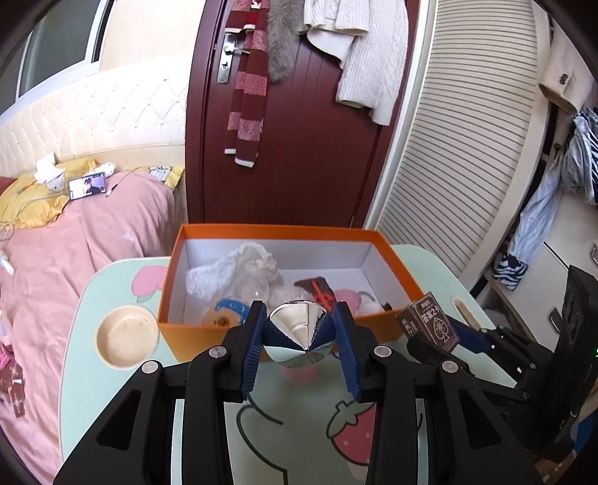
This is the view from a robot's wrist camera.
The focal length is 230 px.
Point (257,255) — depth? 0.240 m
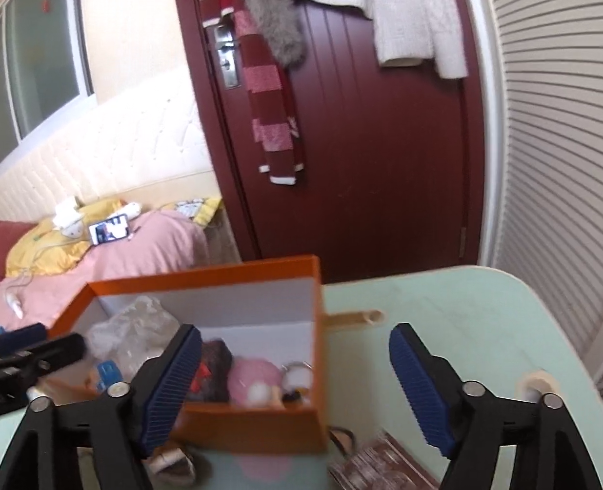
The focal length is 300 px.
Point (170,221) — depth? 0.758 m
